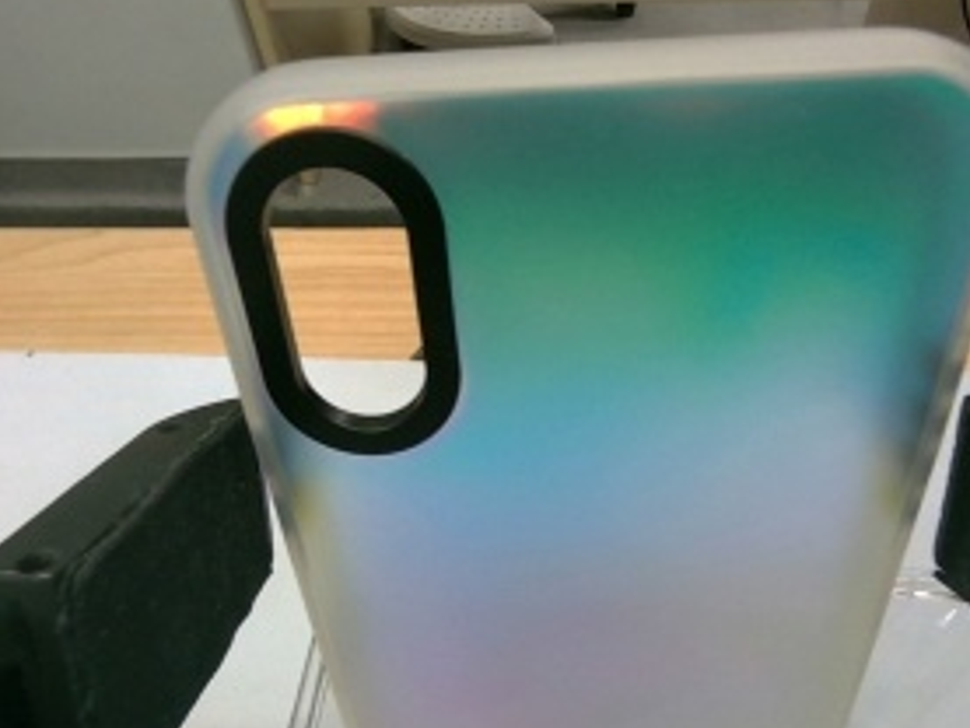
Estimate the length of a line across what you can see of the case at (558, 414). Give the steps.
Actual span ≈ 6.4 cm
Opposite edges: (246, 414), (947, 414)
Span in the image = 947 - 246 = 701 px
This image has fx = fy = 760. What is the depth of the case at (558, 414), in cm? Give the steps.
Depth = focal length × actual span / span in the image = 760 × 6.4 / 701 = 6.9 cm
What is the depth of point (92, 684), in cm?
6.0
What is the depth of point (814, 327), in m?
0.074
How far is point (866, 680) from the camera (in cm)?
17.1
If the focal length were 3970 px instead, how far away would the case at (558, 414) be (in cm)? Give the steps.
Depth = focal length × actual span / span in the image = 3970 × 6.4 / 701 = 36.2 cm
